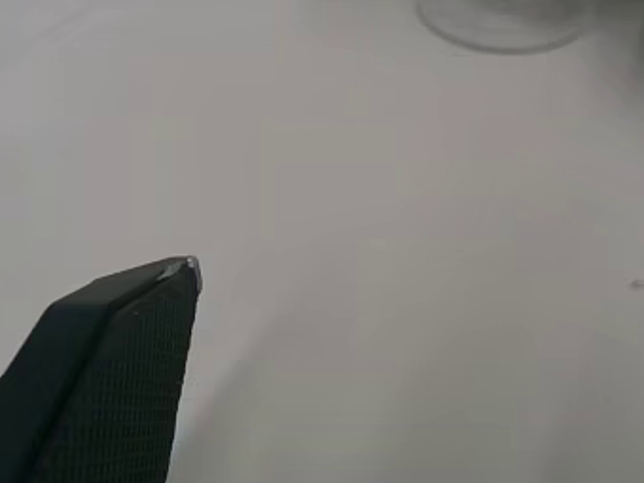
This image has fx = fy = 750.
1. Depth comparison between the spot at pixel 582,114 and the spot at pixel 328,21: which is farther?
The spot at pixel 328,21
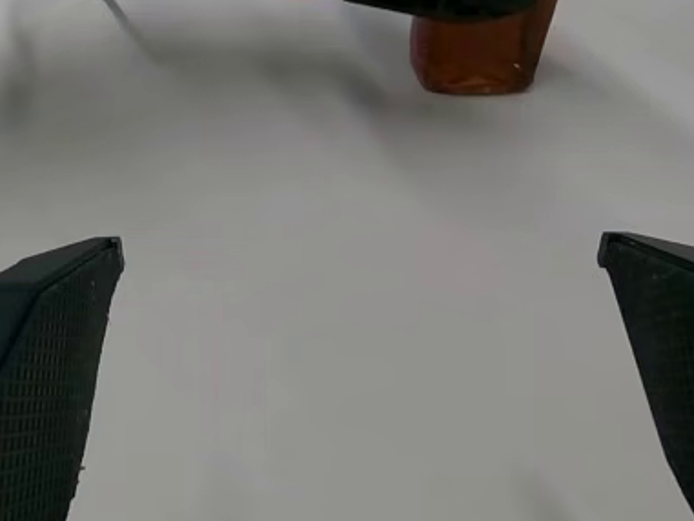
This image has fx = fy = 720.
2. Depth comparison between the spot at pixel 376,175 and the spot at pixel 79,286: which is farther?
The spot at pixel 376,175
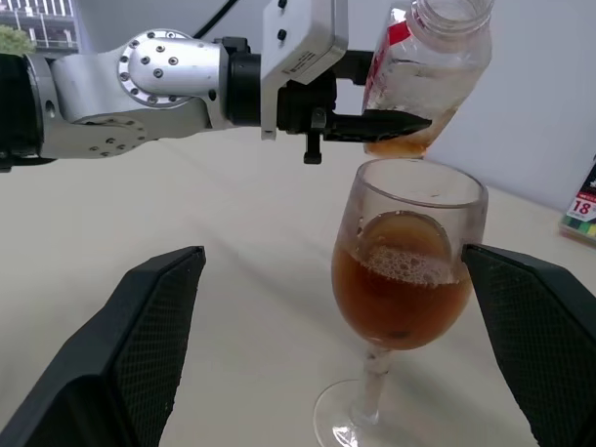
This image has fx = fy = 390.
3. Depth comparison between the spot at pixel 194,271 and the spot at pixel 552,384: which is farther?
The spot at pixel 194,271
